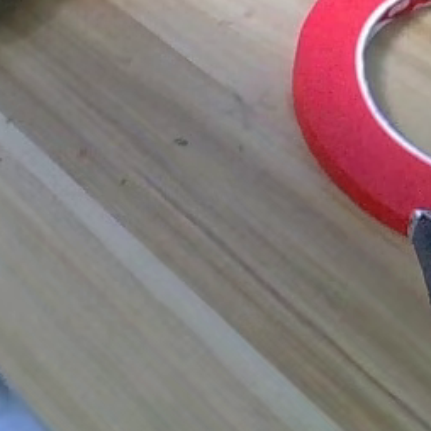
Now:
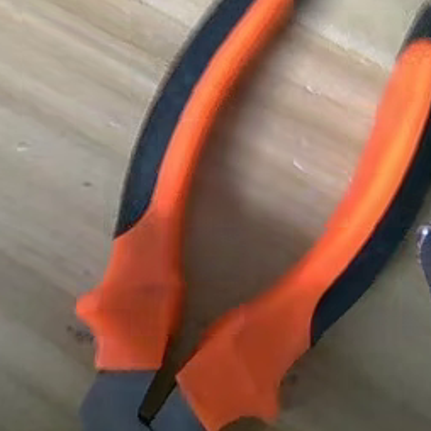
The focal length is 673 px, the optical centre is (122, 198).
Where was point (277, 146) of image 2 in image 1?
out of view
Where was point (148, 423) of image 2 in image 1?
out of view
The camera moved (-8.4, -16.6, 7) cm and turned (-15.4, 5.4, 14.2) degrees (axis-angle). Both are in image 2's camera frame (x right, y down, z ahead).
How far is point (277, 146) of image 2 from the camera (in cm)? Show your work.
In image 1: out of view, so can't triangulate
Depth by eye ~ 14.0 cm
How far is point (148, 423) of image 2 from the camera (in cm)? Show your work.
In image 1: out of view, so can't triangulate
Depth by eye ~ 11.9 cm
